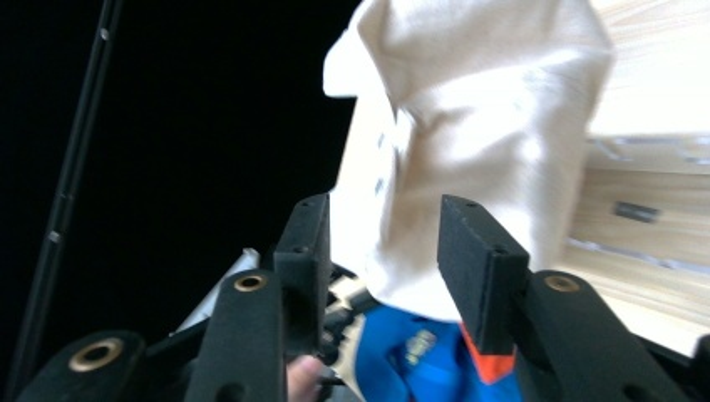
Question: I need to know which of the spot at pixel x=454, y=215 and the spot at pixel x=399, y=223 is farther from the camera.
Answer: The spot at pixel x=399, y=223.

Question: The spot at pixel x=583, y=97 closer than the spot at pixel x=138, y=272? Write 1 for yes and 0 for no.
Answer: 1

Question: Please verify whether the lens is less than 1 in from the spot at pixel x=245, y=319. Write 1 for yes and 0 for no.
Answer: 0

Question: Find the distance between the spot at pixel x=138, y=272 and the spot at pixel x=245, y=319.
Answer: 46.3 in.

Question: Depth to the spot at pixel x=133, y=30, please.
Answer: 38.1 in.

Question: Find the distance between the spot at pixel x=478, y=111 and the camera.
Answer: 6.3 in.

